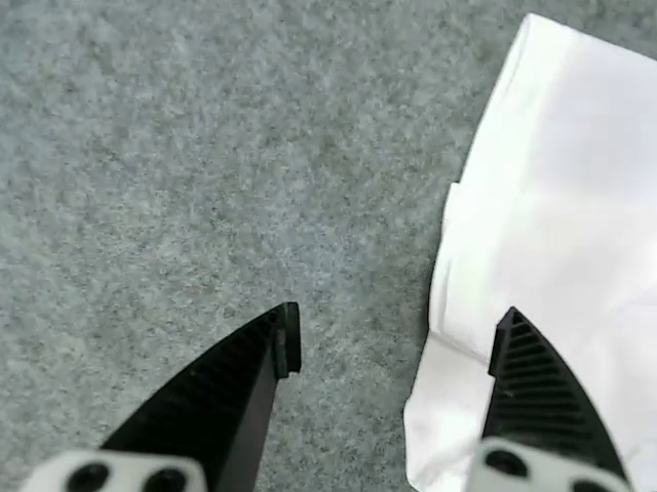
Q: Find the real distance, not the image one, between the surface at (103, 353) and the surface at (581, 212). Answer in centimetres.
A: Close to 18.0 cm.
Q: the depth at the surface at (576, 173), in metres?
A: Around 0.160 m.
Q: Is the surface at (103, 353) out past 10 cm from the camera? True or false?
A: true
